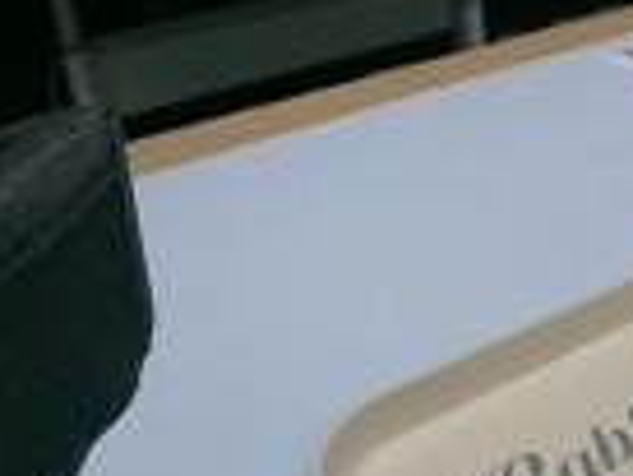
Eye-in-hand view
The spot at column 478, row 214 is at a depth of 41cm.
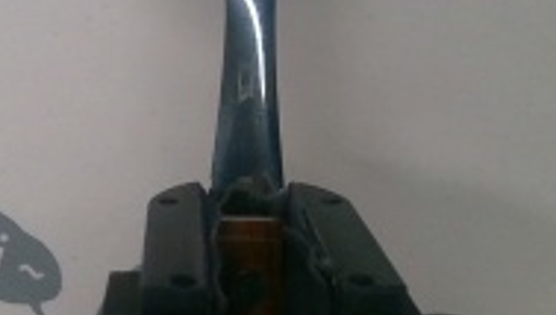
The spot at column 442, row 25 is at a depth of 13cm.
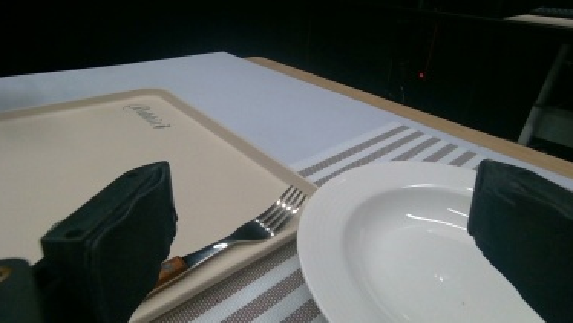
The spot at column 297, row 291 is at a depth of 21cm.
